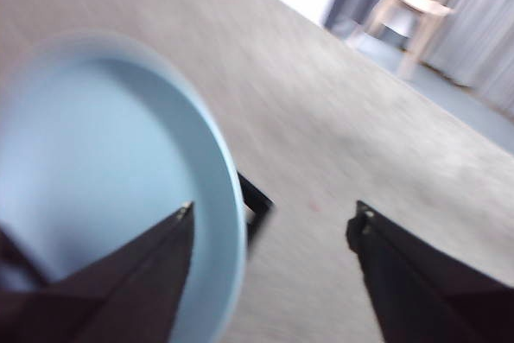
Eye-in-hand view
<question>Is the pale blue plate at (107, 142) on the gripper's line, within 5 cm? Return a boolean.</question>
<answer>false</answer>
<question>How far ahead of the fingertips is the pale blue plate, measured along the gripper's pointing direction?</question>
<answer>around 14.5 cm</answer>
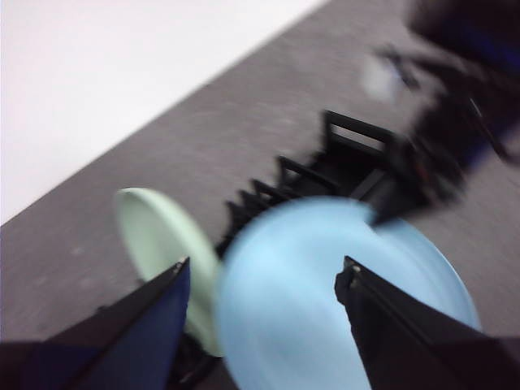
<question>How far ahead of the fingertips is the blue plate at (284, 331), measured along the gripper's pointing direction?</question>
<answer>around 8.3 cm</answer>
